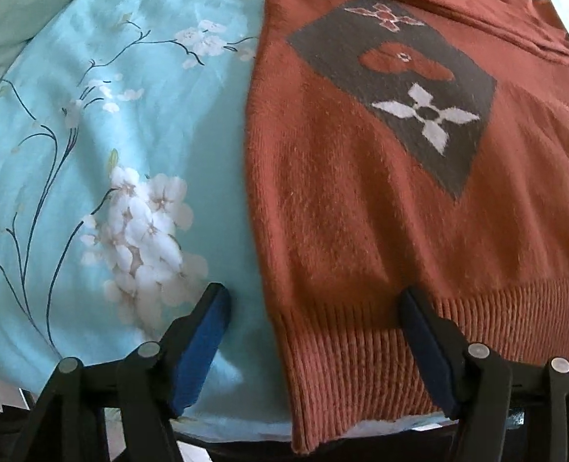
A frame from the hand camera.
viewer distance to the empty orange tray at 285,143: empty orange tray not visible
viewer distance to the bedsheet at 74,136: 145 millimetres
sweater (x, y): 420,185
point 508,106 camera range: 170 millimetres
